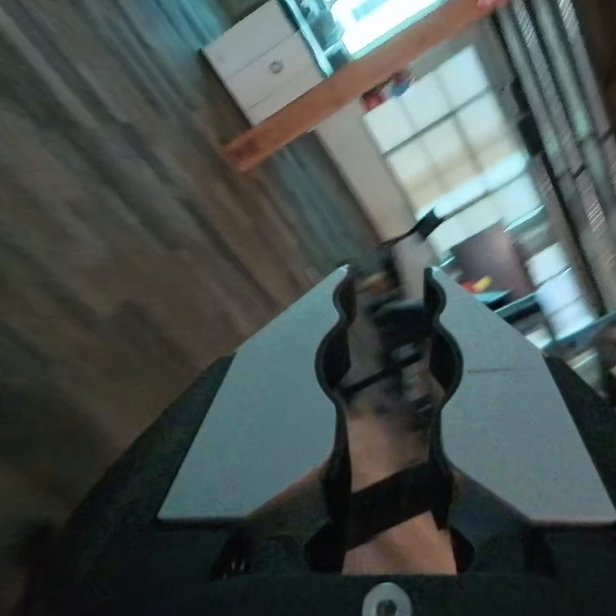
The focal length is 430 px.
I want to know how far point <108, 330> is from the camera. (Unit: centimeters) It's 127.5 centimeters away.
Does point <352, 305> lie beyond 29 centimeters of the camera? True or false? False
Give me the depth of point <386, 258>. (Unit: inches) Somewhere near 142.3 inches.
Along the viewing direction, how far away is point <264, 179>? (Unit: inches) 130.2 inches or so.
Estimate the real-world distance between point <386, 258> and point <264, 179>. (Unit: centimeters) Somewhere around 114.2 centimeters.
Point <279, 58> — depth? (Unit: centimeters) I'd say 344.9 centimeters.
